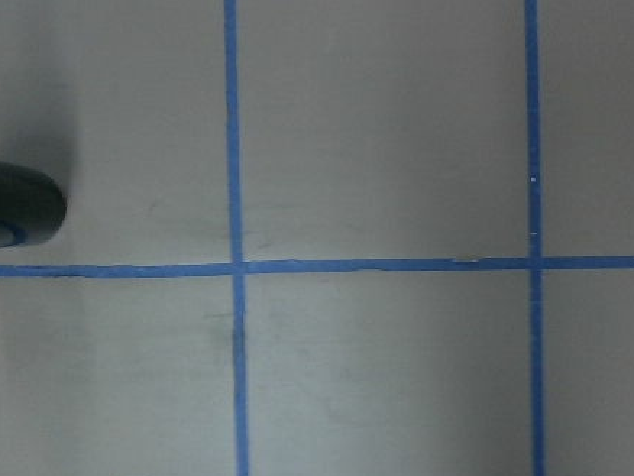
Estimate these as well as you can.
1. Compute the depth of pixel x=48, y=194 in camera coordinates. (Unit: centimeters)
53.2 cm
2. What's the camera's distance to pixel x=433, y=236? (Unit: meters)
0.544 m
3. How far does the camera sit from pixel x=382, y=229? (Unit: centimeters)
54.6 cm
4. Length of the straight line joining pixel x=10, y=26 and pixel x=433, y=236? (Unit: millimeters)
392 mm
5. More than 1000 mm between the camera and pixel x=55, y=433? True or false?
false
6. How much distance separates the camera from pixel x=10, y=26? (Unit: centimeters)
55.7 cm
